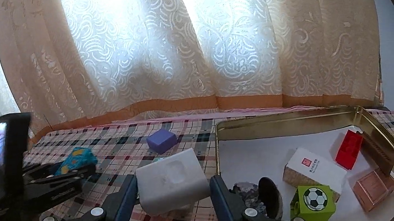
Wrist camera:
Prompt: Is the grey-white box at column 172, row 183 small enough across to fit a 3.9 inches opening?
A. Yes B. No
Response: A

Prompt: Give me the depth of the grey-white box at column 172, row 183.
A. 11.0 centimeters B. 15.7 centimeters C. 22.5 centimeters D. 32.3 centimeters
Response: A

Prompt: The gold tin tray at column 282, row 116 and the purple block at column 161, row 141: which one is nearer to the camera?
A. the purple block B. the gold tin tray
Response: B

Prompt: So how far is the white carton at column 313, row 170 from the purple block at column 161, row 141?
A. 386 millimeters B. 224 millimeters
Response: B

